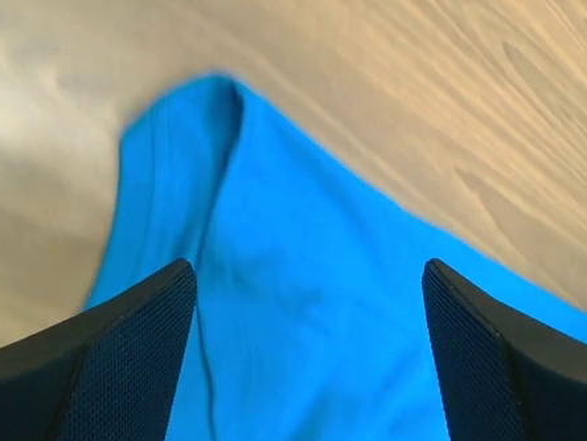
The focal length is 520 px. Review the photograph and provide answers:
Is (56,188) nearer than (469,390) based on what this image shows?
No

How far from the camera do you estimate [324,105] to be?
0.282m

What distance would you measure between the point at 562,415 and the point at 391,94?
260mm

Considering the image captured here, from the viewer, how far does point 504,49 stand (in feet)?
1.115

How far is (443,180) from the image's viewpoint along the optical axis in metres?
0.325

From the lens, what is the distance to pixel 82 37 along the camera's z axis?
22.7 centimetres

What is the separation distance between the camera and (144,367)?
113 mm

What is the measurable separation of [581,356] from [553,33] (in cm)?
35.5

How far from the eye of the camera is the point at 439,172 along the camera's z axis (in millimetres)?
323

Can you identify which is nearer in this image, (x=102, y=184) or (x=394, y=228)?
(x=102, y=184)

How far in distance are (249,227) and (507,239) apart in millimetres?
195

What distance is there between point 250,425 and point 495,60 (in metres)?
0.274

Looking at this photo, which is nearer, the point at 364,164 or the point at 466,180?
the point at 364,164

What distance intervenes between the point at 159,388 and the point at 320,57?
0.206m

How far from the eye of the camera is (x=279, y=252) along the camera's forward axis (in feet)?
0.900

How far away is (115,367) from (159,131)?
16.1 cm

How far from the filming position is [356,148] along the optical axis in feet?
0.962

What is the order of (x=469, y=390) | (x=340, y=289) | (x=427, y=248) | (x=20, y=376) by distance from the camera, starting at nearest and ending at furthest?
(x=20, y=376) → (x=469, y=390) → (x=340, y=289) → (x=427, y=248)

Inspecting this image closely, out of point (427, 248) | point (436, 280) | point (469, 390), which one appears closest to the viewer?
point (469, 390)

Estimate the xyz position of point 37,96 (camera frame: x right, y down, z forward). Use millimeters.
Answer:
(-107, -52, 221)

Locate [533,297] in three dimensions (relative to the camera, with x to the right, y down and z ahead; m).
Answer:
(0.176, 0.056, 0.369)

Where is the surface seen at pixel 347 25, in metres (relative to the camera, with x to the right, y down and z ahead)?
(0.030, -0.108, 0.284)

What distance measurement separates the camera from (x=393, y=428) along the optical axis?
0.320 meters
